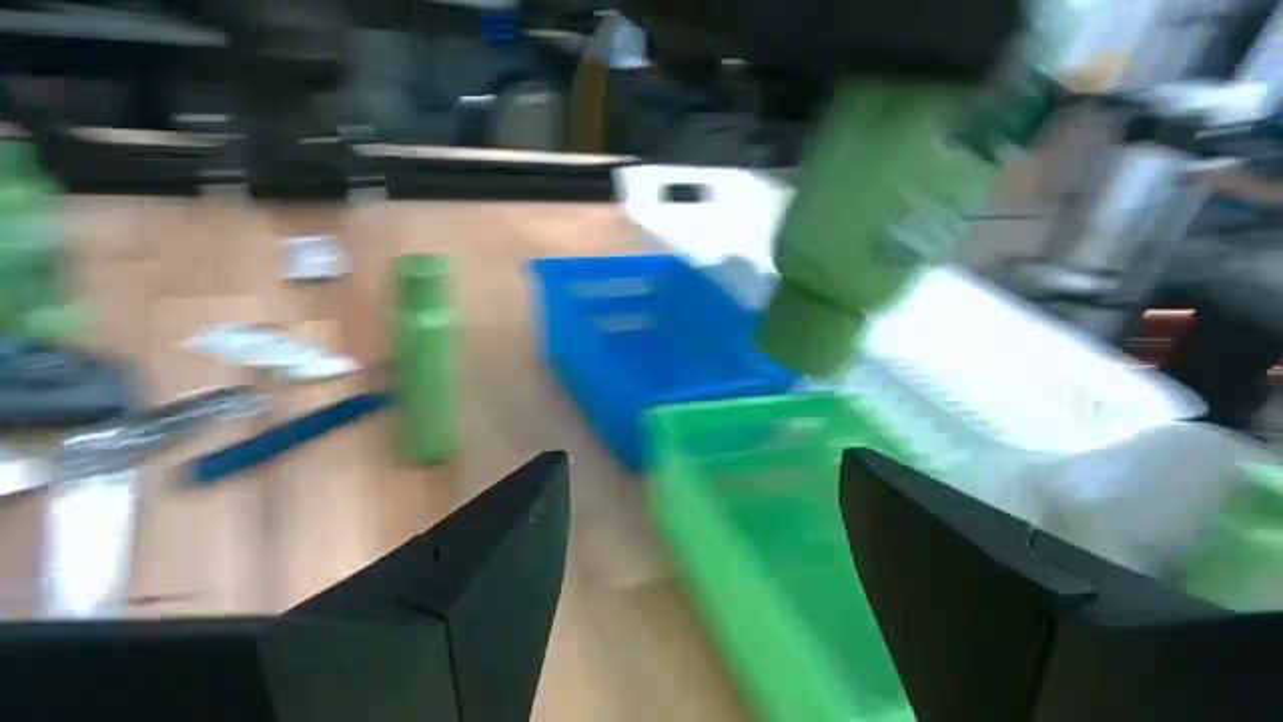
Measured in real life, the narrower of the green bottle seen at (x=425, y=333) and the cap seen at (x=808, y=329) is the cap.
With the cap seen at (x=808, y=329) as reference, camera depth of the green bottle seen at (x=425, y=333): farther.
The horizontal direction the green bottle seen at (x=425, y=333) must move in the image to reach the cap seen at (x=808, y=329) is right.
